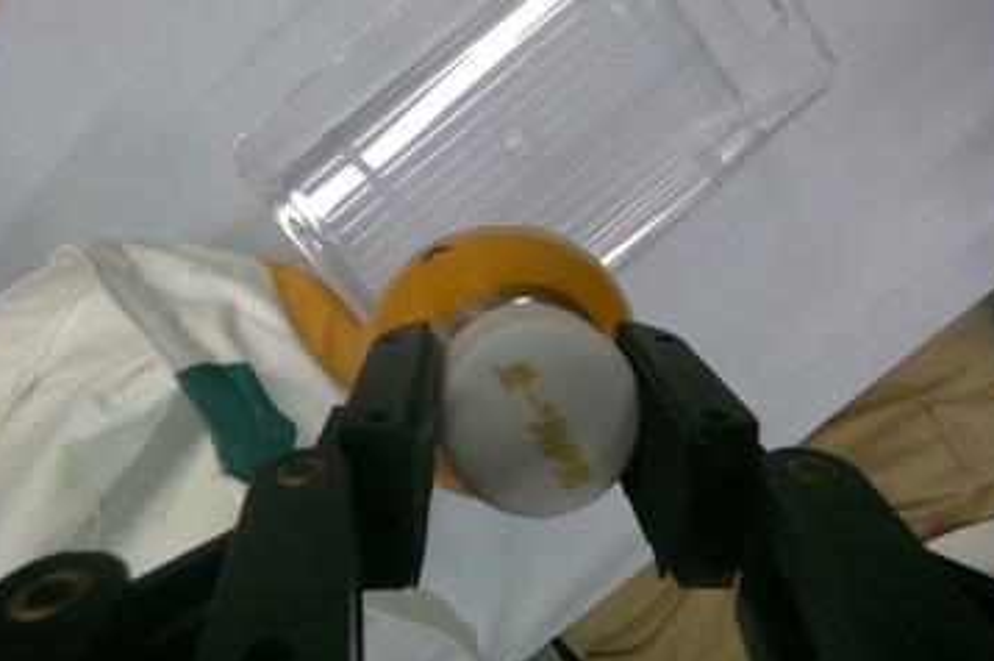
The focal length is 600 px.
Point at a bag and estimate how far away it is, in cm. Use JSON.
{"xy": [134, 381], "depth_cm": 27.4}
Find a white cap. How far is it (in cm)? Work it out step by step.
Pixel: (537, 379)
Endpoints: (540, 304), (540, 515)
Span in pixels = 515 - 304 = 211 px
True span ≈ 3.2 cm
Depth = focal length * true span / span in pixels = 600 * 3.2 / 211 = 9.1 cm
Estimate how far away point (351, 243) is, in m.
0.352
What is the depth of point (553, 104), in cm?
35.1
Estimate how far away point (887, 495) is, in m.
0.449
